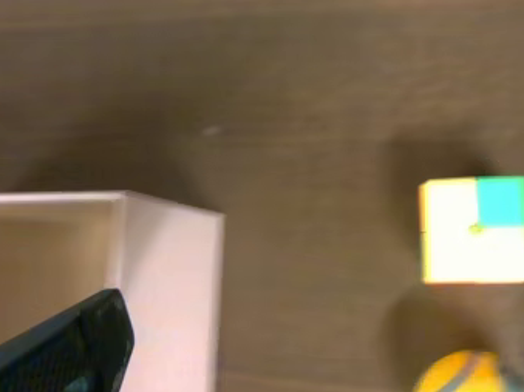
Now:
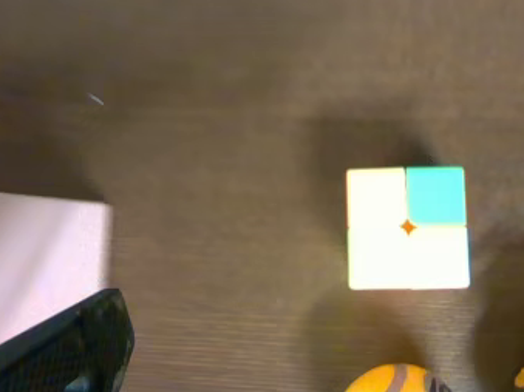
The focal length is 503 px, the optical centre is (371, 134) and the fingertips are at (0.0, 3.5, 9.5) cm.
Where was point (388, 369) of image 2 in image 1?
[463, 354]
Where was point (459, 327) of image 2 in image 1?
out of view
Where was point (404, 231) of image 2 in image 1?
[473, 232]
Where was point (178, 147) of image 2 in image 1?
[279, 167]
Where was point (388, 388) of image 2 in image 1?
[461, 371]
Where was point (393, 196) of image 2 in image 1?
[466, 202]
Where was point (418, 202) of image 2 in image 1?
[487, 208]
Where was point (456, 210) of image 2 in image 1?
[521, 213]
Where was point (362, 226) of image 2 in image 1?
[438, 227]
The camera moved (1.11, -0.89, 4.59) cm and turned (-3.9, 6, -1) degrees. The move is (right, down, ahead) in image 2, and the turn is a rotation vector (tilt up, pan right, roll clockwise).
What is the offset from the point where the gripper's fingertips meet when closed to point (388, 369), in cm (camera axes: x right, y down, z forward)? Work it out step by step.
Same point in image 1: (463, 354)
Lens distortion: small
Without the rotation = (463, 354) rotated by (3.9, -6, 1) degrees = (404, 313)
Shift in y = 313 - 369 = -56 px
Pixels from centre = 313 - 134 = 179 px
Depth = (focal length * move down - pixels from centre * move ahead) / shift = (503 * (-0.89) - 179 * 4.59) / (-56) = (-447.67 - 821.61) / (-56) = -1269.28 / (-56) = 22.7 cm
Right of the camera = (x - centre x) * depth / focal length = (388 - 371) * 22.7 / 503 = 0.8 cm
Down from the camera = (y - centre y) * depth / focal length = (369 - 134) * 22.7 / 503 = 10.6 cm
From the fingertips = (right, down, depth) - fingertips = (0.8, 10.6, 22.7) - (0.0, 3.5, 9.5) = (0.8, 7.1, 13.2) cm
Is that point where the fingertips would close? no
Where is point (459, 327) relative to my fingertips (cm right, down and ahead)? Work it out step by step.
Same point in image 1: out of view, so can't triangulate
Depth: about 24.7 cm
Right of the camera = (x - centre x) * depth / focal length = (459 - 371) * 24.7 / 503 = 4.3 cm
Down from the camera = (y - centre y) * depth / focal length = (327 - 134) * 24.7 / 503 = 9.5 cm
From the fingertips = (right, down, depth) - fingertips = (4.3, 9.5, 24.7) - (0.0, 3.5, 9.5) = (4.3, 6.0, 15.2) cm
Is that point where the fingertips would close? no
